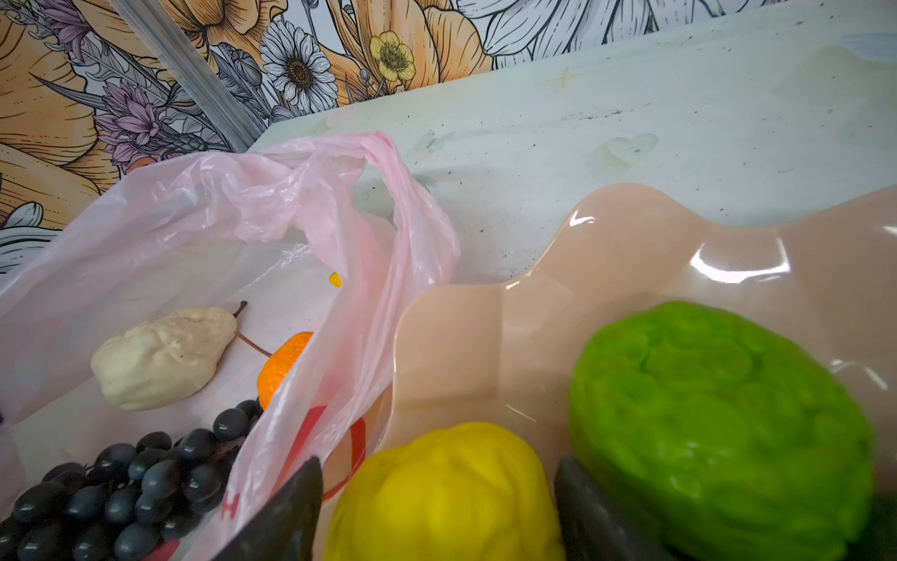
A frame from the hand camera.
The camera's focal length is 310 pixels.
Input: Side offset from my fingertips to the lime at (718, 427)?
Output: Looks like 66 mm to the right.
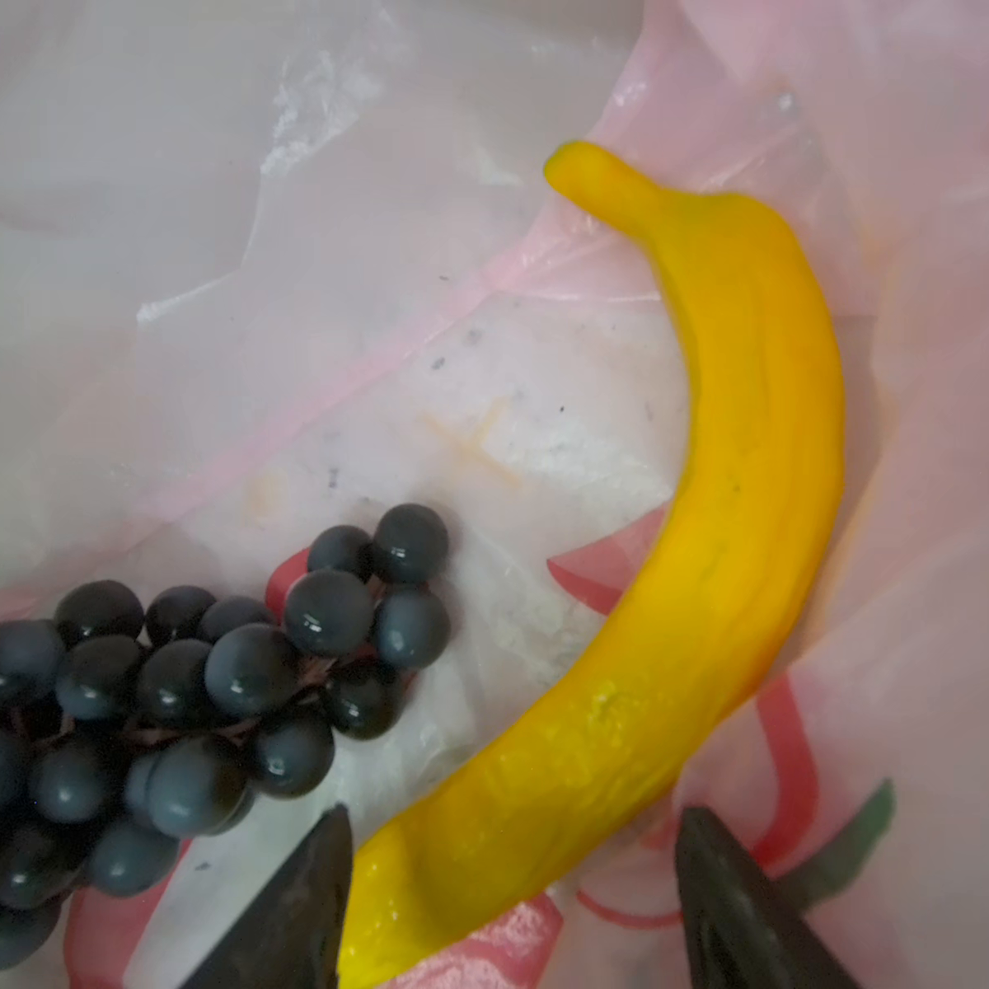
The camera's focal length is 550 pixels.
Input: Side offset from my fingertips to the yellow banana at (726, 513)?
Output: Looks like 39 mm to the right.
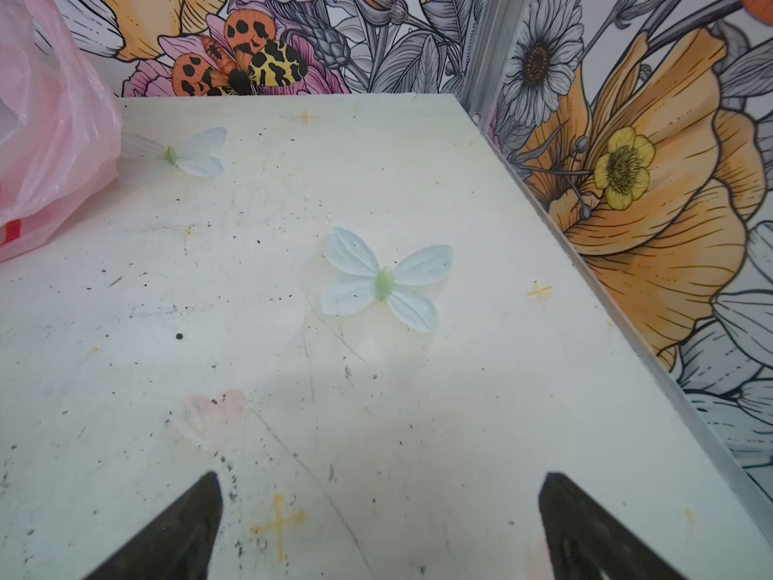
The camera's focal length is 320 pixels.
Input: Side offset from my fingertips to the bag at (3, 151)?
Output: Looks like 229 mm to the left.
